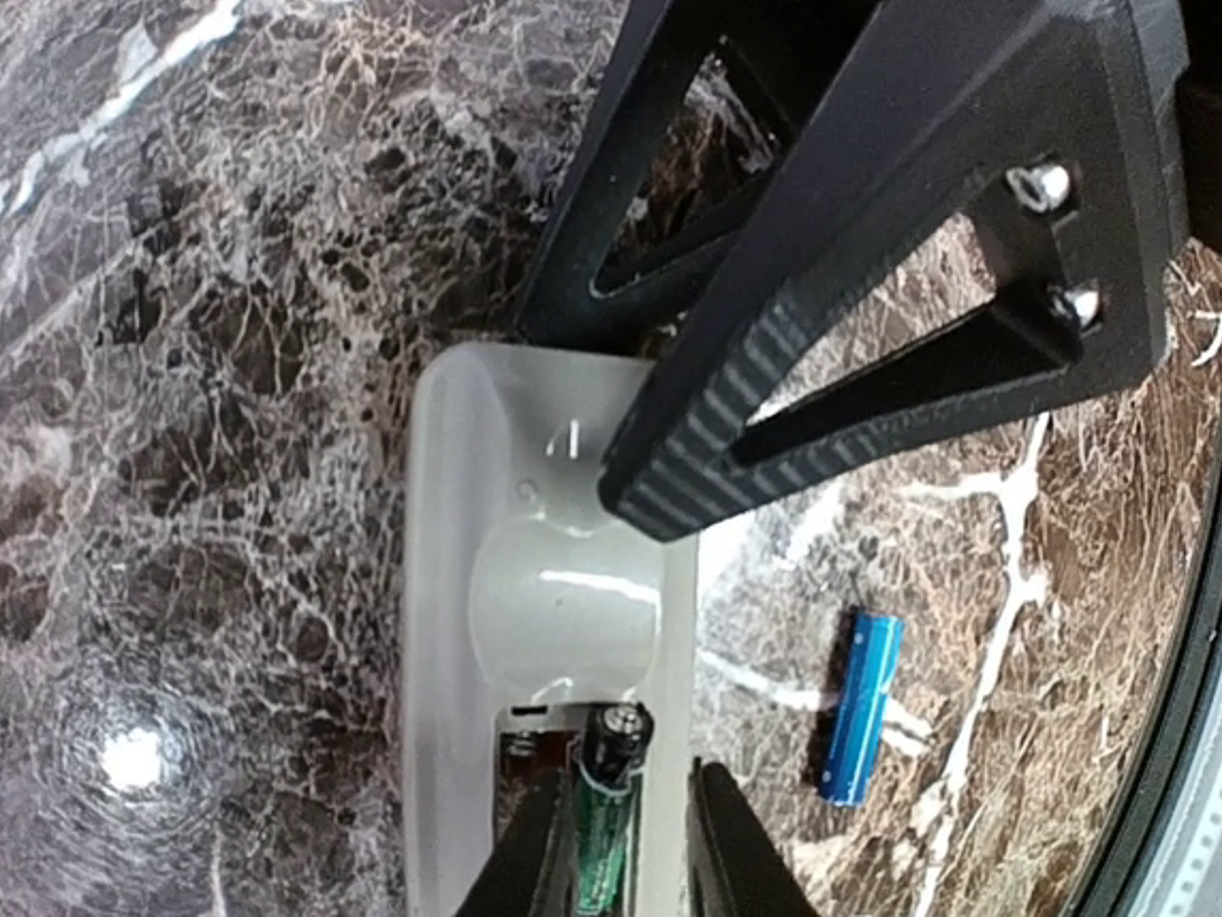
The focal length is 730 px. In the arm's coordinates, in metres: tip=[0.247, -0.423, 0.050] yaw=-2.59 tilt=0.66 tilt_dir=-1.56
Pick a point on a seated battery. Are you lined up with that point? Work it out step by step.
Seated battery: pixel (609, 776)
Spot straight below the gripper: (624, 787)
Gap right in the image: about -0.002 m
Gap up in the image: about 0.001 m
Image right, in the arm's axes = (cos(yaw), sin(yaw)) = (cos(-2.59), sin(-2.59)) = (-0.852, -0.524)
Image up, in the arm's axes = (-sin(yaw), cos(yaw)) = (0.524, -0.852)
Move = gap right * image right + gap up * image up = -0.002 * (-0.852, -0.524) + 0.001 * (0.524, -0.852) = (0.002, 0.000) m
New position = tip + move = (0.247, -0.423) + (0.002, 0.000) = (0.249, -0.423) m
Length of the move = sqrt(0.002^2 + 0.000^2) = 0.002 m
Lined up (within 0.02 m)? 0.002 < 0.02, so yes
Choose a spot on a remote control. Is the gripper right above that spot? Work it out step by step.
Remote control: pixel (560, 620)
Spot straight below the gripper: (624, 787)
Gap right in the image: about -0.008 m
Gap up in the image: about 0.025 m
Image right, in the arm's axes = (cos(yaw), sin(yaw)) = (cos(-2.59), sin(-2.59)) = (-0.852, -0.524)
Image up, in the arm's axes = (-sin(yaw), cos(yaw)) = (0.524, -0.852)
Move = gap right * image right + gap up * image up = -0.008 * (-0.852, -0.524) + 0.025 * (0.524, -0.852) = (0.020, -0.017) m
New position = tip + move = (0.247, -0.423) + (0.020, -0.017) = (0.267, -0.440) m
Length of the move = sqrt(0.020^2 + (-0.017)^2) = 0.026 m
Lined up (within 0.02 m)? 0.026 >= 0.02, so no
